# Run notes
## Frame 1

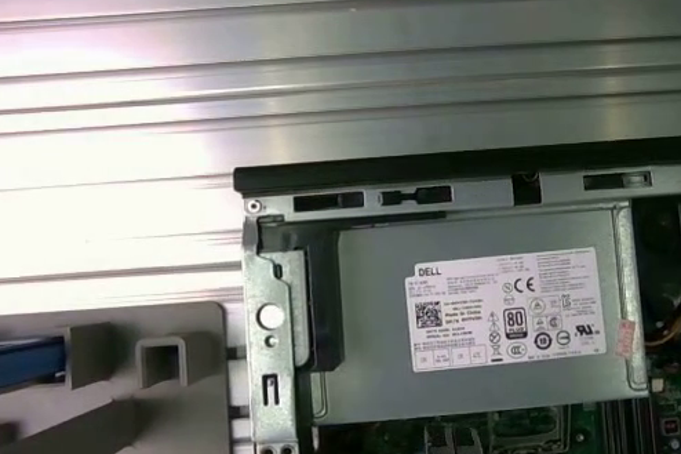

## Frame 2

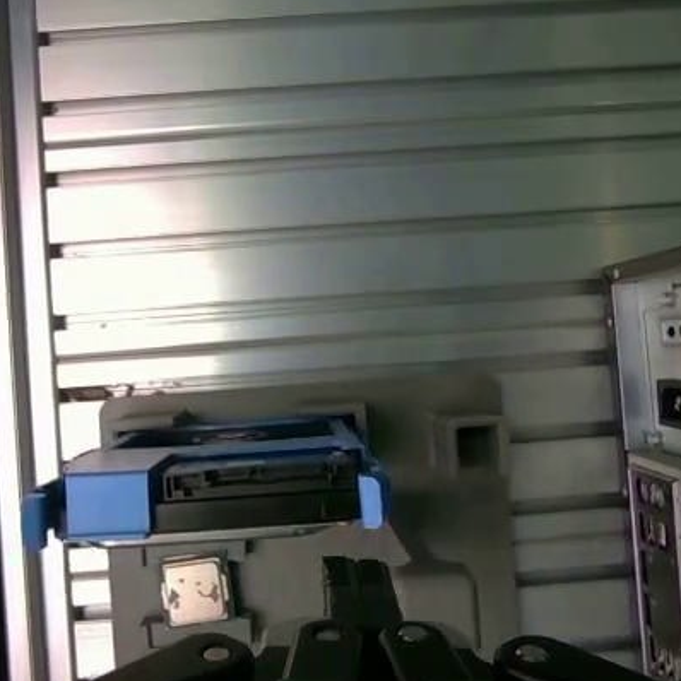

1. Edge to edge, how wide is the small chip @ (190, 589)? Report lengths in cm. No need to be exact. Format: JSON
{"result_cm": 3}
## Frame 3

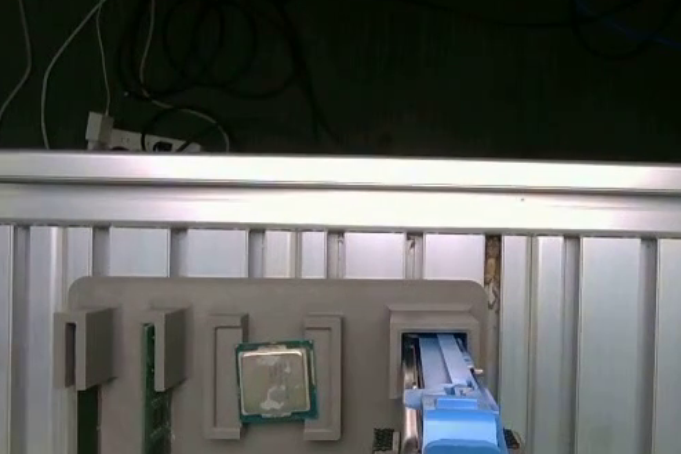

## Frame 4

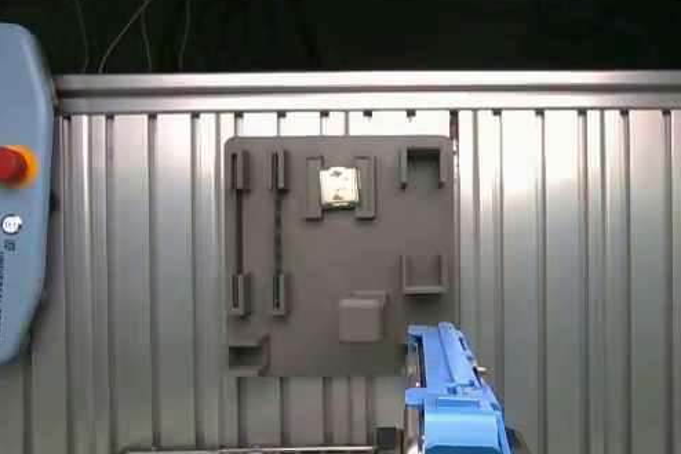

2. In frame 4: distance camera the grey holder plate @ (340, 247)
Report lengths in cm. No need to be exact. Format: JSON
{"result_cm": 49}
